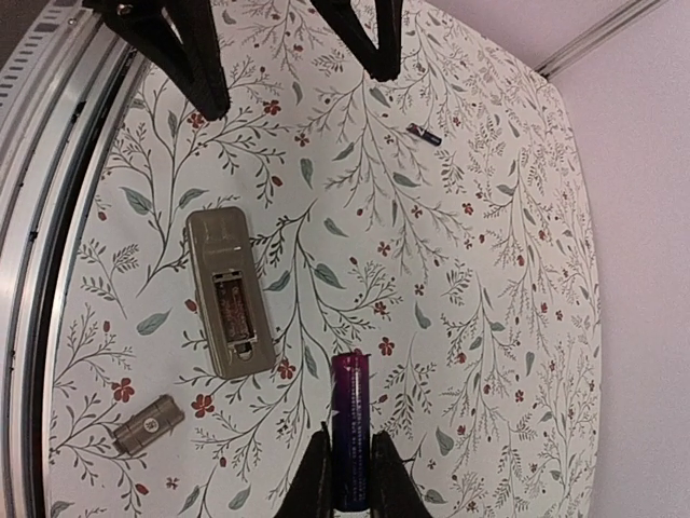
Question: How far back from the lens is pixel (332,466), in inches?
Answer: Approximately 3.2 in.

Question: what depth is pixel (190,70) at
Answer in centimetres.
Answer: I'd estimate 12.3 cm.

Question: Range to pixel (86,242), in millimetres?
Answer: Roughly 239 mm from the viewpoint.

